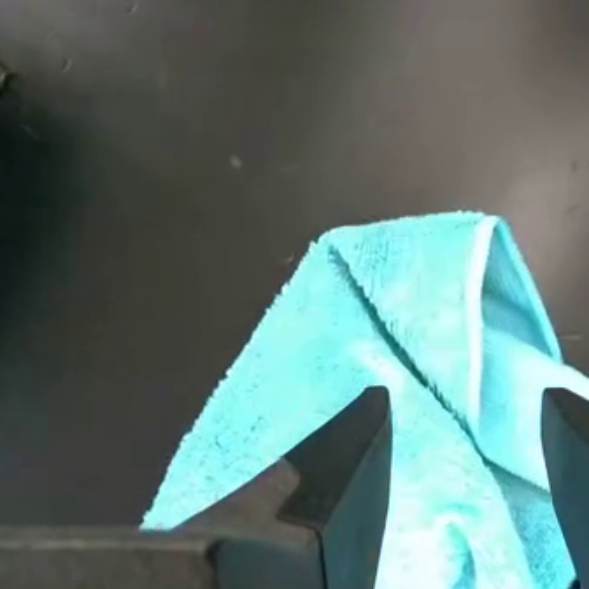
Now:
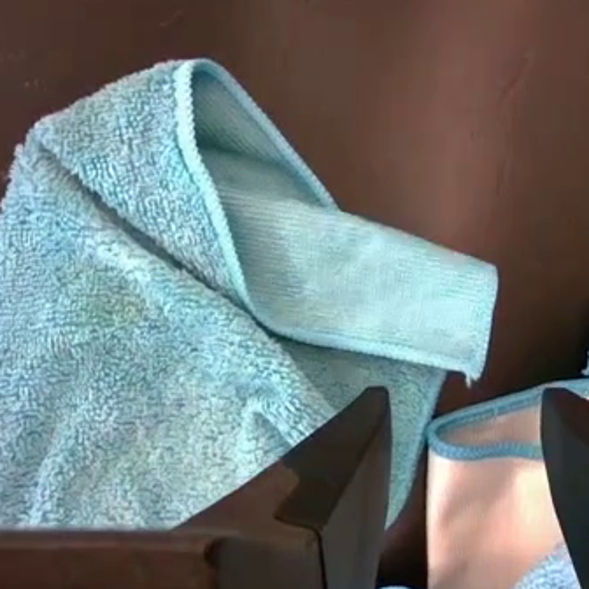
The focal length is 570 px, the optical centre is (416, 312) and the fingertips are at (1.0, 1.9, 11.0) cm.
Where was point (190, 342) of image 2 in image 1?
[412, 448]
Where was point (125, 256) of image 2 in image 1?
[382, 365]
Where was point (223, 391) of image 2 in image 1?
[425, 495]
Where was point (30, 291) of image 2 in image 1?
[292, 371]
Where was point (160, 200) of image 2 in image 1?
[428, 326]
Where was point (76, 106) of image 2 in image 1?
[376, 227]
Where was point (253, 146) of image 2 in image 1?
[507, 290]
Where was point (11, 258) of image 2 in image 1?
[282, 337]
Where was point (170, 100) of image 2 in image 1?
[469, 245]
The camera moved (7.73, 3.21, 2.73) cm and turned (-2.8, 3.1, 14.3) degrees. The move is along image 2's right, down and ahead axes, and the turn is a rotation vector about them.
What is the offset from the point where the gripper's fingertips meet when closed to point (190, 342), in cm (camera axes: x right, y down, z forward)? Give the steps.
Match in image 1: (412, 448)
Lens distortion: small
Without the rotation = (412, 448) rotated by (2.8, -3.1, -14.3) degrees = (412, 420)
Parallax in x = 412 − 190 = 222 px
Pixels from centre = 412 − 416 = -4 px
Depth = (focal length × move right − pixels from centre × move ahead) ÷ parallax = (570 × 7.73 − (-4) × 2.73) ÷ 222 = (4406.1 − (-10.92)) ÷ 222 = 4417.02 ÷ 222 = 19.9 cm
Right of the camera = (x − centre x) × depth ÷ focal length = (190 − 416) × 19.9 ÷ 570 = -7.9 cm
Down from the camera = (y − centre y) × depth ÷ focal length = (342 − 312) × 19.9 ÷ 570 = 1.0 cm
From the fingertips = (right, down, depth) − fingertips = (-7.9, 1.0, 19.9) − (1.0, 1.9, 11.0) = (-8.9, -0.9, 8.9) cm
Would closing now pinch that exact spot? no
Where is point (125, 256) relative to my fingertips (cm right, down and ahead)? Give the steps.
Match in image 1: (382, 365)
Lens distortion: small
Without the rotation = (382, 365) rotated by (2.8, -3.1, -14.3) degrees = (362, 348)
Parallax in x = 362 − 125 = 237 px
Pixels from centre = 362 − 416 = -54 px
Depth = (focal length × move right − pixels from centre × move ahead) ÷ parallax = (570 × 7.73 − (-54) × 2.73) ÷ 237 = (4406.1 − (-147.42)) ÷ 237 = 4553.52 ÷ 237 = 19.2 cm
Right of the camera = (x − centre x) × depth ÷ focal length = (125 − 416) × 19.2 ÷ 570 = -9.8 cm
Down from the camera = (y − centre y) × depth ÷ focal length = (256 − 312) × 19.2 ÷ 570 = -1.9 cm
From the fingertips = (right, down, depth) − fingertips = (-9.8, -1.9, 19.2) − (1.0, 1.9, 11.0) = (-10.8, -3.8, 8.2) cm
Would closing now pinch that exact spot? no
